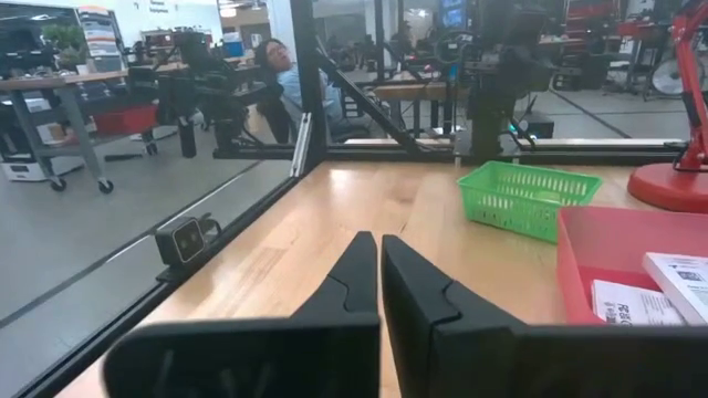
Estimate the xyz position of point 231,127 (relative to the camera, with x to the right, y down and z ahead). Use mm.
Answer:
(-289, -169, 855)

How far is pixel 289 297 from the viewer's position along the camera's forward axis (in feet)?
1.219

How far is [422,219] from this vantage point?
1.682 ft

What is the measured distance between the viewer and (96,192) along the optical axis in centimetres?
318.6

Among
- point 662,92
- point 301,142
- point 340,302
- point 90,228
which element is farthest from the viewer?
point 662,92

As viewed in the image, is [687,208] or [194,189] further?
[194,189]

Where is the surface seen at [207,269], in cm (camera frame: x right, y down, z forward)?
(-17.6, 8.5, 43.2)

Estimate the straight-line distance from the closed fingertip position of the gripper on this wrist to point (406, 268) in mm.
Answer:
26

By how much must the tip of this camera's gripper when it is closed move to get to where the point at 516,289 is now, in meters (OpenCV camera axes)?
(0.152, 0.072, 0.248)

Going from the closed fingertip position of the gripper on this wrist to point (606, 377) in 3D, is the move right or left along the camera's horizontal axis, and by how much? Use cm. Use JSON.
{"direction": "right", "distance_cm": 1.6}

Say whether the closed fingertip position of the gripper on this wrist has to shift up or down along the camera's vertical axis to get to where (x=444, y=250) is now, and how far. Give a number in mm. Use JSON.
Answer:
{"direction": "down", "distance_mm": 44}

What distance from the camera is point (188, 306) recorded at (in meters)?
0.370

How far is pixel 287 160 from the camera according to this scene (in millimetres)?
834

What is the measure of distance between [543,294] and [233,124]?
738mm

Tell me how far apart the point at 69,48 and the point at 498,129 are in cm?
355.2

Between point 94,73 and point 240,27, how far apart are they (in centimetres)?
128.8

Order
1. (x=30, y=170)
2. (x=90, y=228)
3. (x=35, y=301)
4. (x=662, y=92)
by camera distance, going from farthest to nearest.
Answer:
(x=662, y=92)
(x=30, y=170)
(x=90, y=228)
(x=35, y=301)

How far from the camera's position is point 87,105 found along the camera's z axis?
3.086 meters

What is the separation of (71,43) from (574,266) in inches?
150.24

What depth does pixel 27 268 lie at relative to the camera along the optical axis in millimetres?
2068

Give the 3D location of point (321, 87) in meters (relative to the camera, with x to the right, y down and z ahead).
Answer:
(-0.067, -0.235, 0.760)

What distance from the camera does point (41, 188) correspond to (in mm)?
3386

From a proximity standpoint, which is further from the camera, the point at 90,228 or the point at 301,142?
the point at 90,228

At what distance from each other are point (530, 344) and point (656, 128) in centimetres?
439.0

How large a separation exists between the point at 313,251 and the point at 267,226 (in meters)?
0.112

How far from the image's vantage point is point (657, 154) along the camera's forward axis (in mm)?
643
